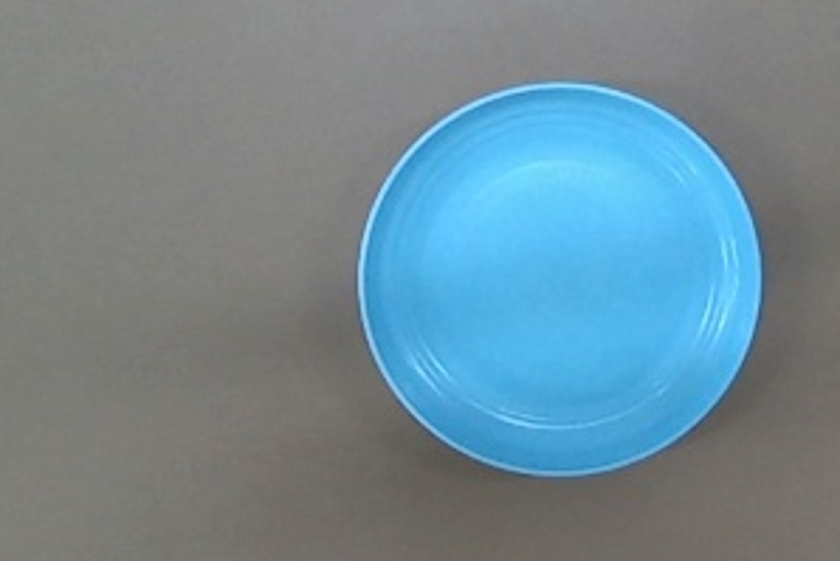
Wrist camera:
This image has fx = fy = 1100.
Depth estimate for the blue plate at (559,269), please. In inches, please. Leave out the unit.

21.8

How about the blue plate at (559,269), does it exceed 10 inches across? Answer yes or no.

No.

